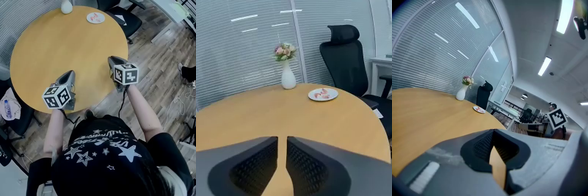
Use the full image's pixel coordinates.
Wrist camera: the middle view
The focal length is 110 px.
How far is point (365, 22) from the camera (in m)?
1.077
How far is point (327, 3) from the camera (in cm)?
93.8
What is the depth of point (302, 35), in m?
0.971
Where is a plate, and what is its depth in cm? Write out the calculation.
Pixel: (324, 95)
Endpoints: (307, 95), (337, 95)
Apparent span = 337 - 307 = 30 px
Physical span ≈ 15.8 cm
Depth = focal length * physical span / apparent span = 110 * 15.8 / 30 = 57.9 cm
